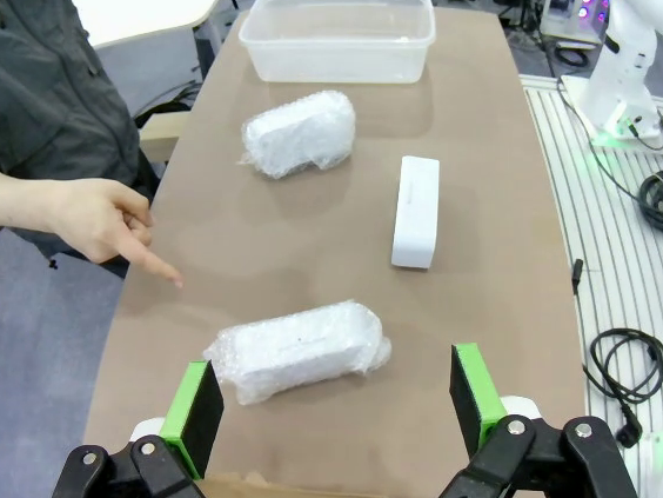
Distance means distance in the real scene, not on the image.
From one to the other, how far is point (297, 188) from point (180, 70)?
212.8 centimetres

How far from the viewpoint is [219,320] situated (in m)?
0.507

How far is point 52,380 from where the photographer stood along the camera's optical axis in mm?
1408

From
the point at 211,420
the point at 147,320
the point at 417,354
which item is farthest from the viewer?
the point at 147,320

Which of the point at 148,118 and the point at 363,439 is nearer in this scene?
the point at 363,439

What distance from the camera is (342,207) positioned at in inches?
22.82

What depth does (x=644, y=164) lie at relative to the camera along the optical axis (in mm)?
748

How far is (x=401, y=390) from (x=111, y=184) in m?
0.371

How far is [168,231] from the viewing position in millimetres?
581

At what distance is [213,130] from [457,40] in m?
0.515

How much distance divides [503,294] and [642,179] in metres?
0.544

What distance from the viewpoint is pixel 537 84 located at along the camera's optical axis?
89.5 cm

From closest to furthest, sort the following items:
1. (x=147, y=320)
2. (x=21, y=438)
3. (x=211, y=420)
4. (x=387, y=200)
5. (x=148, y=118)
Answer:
(x=211, y=420) < (x=147, y=320) < (x=387, y=200) < (x=21, y=438) < (x=148, y=118)

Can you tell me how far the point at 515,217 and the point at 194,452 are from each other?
0.541 m

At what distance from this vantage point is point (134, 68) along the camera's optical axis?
2380 millimetres

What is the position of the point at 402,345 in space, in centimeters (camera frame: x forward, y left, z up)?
(47.7, -8.1, -11.0)

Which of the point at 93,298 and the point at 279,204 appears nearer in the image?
the point at 279,204

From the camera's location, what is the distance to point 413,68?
66.2 centimetres

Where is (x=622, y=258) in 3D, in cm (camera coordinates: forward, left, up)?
(64.8, -52.5, -1.9)

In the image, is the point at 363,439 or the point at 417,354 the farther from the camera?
the point at 417,354

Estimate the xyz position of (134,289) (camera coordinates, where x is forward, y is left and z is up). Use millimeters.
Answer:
(537, 267, -55)

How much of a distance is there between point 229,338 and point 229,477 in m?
0.158

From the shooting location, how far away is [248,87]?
0.732 metres
